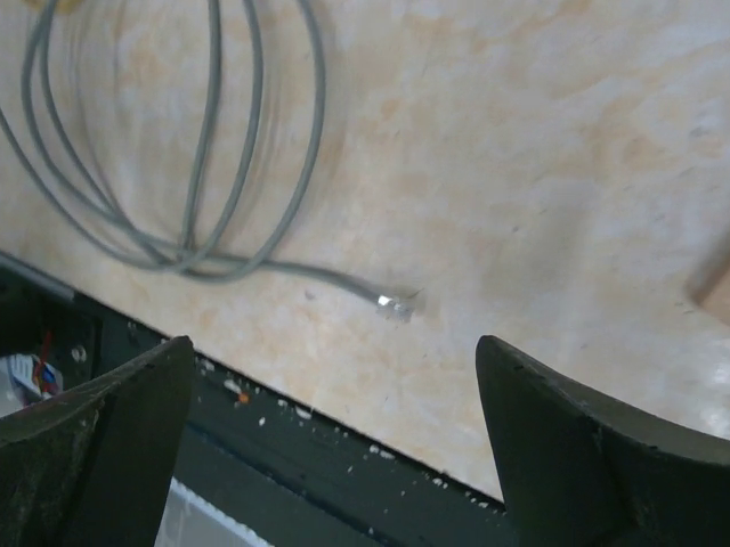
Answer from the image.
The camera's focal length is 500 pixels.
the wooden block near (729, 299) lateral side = Right
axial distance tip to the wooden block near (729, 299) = 5 centimeters
